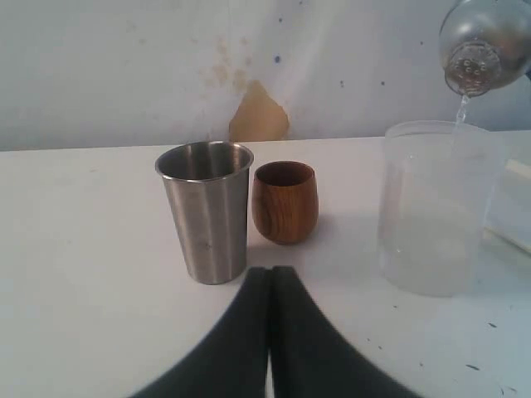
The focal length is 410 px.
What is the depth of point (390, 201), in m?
0.369
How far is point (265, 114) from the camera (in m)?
0.738
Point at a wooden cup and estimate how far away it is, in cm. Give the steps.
Position in the image: (288, 209)
Endpoints: (285, 161), (285, 244)
Size in the image = 244 − 161 = 83 px
Actual size ≈ 9.4 cm
Depth = focal length × actual size / size in the image = 410 × 9.4 / 83 = 46.4 cm
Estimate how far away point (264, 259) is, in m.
0.440
